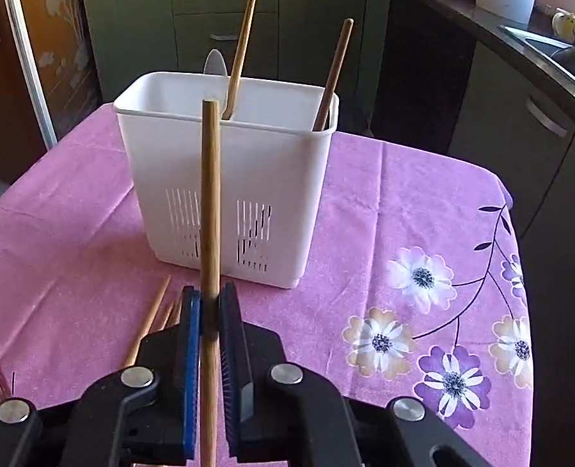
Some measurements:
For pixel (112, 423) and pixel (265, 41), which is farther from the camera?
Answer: pixel (265, 41)
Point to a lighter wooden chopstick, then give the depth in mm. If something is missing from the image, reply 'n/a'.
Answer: (210, 193), 117mm
